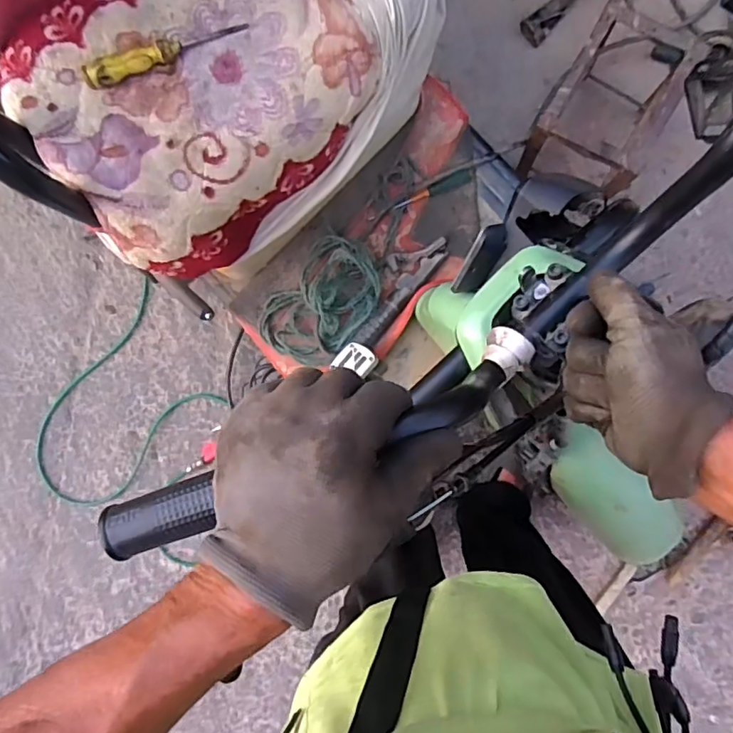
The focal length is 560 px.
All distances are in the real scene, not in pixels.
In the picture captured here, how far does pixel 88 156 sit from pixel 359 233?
1.652 feet

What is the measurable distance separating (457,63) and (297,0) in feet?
2.630

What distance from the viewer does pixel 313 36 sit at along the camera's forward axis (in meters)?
0.675

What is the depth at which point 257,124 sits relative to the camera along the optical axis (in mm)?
686

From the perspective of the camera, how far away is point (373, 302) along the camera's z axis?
1047mm

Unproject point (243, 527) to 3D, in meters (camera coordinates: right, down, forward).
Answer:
(-0.061, 0.081, 0.278)

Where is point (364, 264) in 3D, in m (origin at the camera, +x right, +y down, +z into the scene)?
(-0.005, -0.188, 1.024)

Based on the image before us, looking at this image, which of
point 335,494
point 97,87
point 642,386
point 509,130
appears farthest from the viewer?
point 509,130

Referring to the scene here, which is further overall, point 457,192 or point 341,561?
point 457,192

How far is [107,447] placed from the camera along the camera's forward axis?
1420 mm

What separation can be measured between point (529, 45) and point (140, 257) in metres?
1.093

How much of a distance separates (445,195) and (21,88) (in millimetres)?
686

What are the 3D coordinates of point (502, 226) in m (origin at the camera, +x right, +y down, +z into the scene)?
(0.172, -0.178, 0.707)

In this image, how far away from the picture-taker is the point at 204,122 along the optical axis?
2.242 feet

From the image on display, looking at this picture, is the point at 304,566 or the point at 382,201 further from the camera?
the point at 382,201

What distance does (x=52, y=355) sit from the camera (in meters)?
1.435

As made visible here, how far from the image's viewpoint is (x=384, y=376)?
107.3cm

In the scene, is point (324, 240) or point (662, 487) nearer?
point (662, 487)

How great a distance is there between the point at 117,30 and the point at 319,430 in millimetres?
674

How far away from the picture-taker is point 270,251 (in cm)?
108.0

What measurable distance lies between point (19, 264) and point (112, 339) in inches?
12.71

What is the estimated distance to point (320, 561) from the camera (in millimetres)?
264

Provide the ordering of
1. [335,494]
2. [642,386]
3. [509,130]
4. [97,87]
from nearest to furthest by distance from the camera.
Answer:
[335,494] < [642,386] < [97,87] < [509,130]
